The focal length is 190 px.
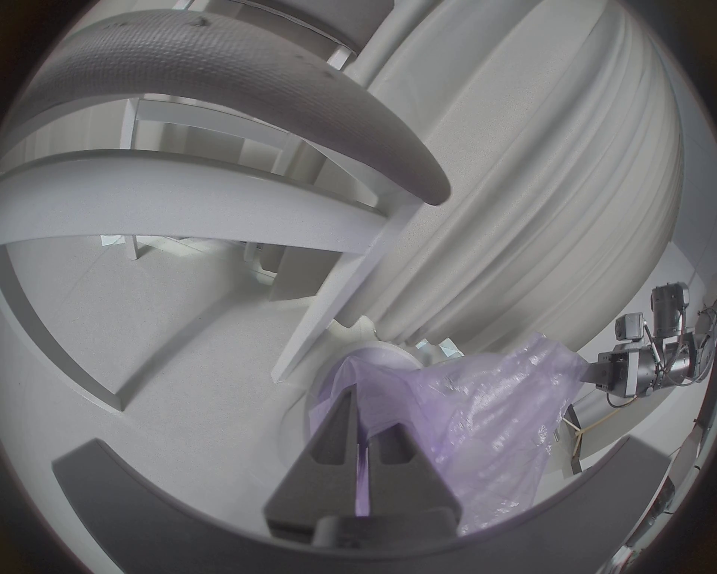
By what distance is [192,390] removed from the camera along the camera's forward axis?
0.265m

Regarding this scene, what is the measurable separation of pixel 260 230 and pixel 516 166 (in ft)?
1.659

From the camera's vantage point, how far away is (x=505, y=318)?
2.253 ft

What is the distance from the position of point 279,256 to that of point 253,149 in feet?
0.944

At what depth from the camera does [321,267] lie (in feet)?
1.593

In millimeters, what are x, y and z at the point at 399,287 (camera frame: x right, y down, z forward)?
(120, -1, 547)

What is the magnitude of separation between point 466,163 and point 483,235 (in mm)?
161

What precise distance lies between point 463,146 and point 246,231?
0.391 meters

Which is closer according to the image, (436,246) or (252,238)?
(252,238)

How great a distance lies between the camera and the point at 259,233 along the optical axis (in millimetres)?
104

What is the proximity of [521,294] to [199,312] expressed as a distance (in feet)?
3.384

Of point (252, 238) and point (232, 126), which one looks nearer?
point (252, 238)

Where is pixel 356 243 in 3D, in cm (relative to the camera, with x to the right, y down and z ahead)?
(-0.1, -3.7, 15.7)

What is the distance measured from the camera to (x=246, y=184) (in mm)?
73

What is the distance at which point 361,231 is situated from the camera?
0.482ft

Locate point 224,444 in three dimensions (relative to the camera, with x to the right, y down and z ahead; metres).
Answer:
(-0.233, 0.273, 0.238)

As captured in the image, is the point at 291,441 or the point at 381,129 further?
the point at 291,441

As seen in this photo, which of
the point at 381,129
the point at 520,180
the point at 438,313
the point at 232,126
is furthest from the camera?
the point at 438,313

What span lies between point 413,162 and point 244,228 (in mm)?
102

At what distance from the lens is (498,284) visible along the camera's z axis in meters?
0.552

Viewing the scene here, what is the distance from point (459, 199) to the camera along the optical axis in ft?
1.046

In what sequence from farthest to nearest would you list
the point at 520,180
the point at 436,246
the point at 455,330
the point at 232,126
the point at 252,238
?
the point at 455,330
the point at 436,246
the point at 520,180
the point at 232,126
the point at 252,238

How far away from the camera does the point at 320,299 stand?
22.1 centimetres
